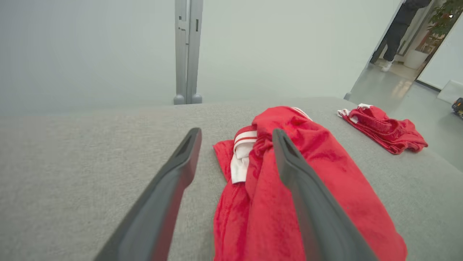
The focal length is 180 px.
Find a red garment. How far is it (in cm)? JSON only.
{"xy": [393, 132], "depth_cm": 36.6}
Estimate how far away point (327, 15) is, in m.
0.710
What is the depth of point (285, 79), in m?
0.829
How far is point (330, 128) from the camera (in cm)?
39.2
